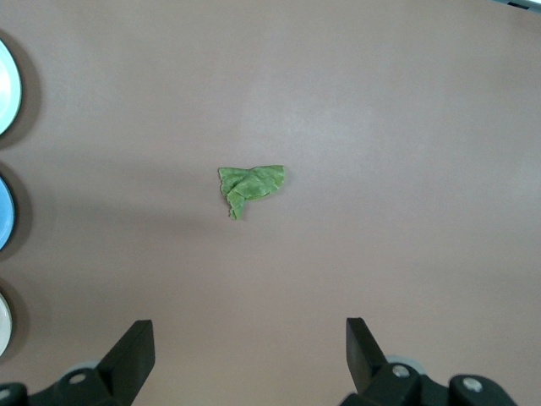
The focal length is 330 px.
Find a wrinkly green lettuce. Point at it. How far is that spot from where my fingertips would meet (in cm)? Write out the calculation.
Where the fingertips would meet: pixel (251, 323), depth ≈ 16.4 cm
Wrinkly green lettuce: pixel (249, 187), depth ≈ 55.9 cm
Ahead = object depth − fingertip depth = 55.9 − 16.4 = 39.5 cm
Right of the fingertips ≈ -2.8 cm
Down from the fingertips ≈ -8.9 cm
Straight-line distance = √(ahead² + right² + down²) = √(39.5² + (-2.8)² + (-8.9)²) = 40.6 cm
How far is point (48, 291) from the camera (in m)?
0.572
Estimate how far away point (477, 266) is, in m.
0.629
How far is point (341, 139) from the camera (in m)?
0.569
